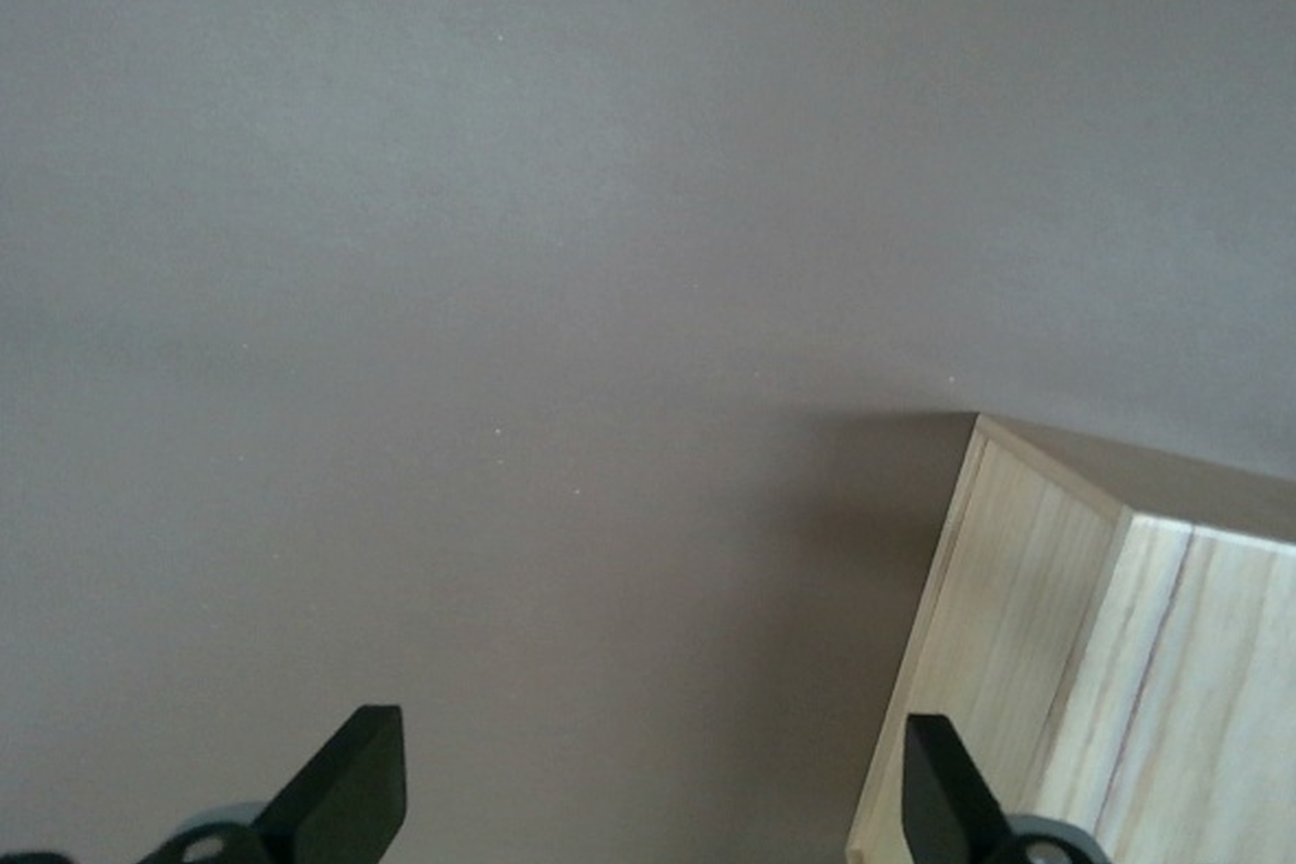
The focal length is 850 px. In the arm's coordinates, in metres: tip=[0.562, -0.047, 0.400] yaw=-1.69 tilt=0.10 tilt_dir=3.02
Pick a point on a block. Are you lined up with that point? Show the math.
Block: pixel (1156, 639)
Going straight down, the gripper lands at: (692, 419)
Offset right in the image ≈ 0.206 m
Offset up in the image ≈ -0.068 m
Image right, in the arm's axes = (cos(yaw), sin(yaw)) = (cos(-1.69), sin(-1.69)) = (-0.119, -0.993)
Image up, in the arm's axes = (-sin(yaw), cos(yaw)) = (0.993, -0.119)
Move = offset right × image right + offset up × image up = 0.206 × (-0.119, -0.993) + (-0.068) × (0.993, -0.119) = (-0.092, -0.196) m
Target = tip + move = (0.562, -0.047) + (-0.092, -0.196) = (0.470, -0.243) m
Distance to move = √((-0.092)² + (-0.196)²) = 0.217 m
Lined up (within 0.02 m)? 0.217 ≥ 0.02, so no
